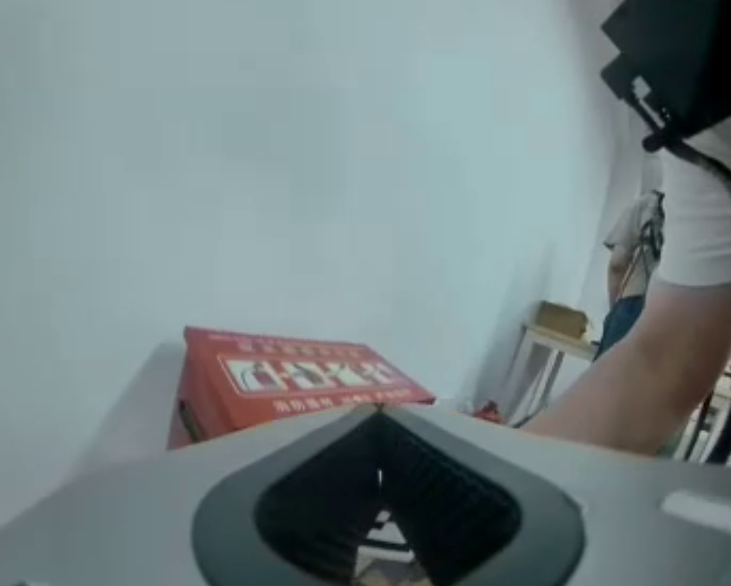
What's the camera depth reading for the box at (293, 376) in centimetres?
It's roughly 39.5cm from the lens.

How far is the spot at pixel (244, 152) from me, looking through this camera in centimetres?
Looks like 40.4cm.

distance from camera to the spot at pixel (489, 143) in centimetres?
Roughly 75.0cm from the viewpoint.

Need to know if the spot at pixel (150, 226) is further from the camera than the spot at pixel (431, 376).
no

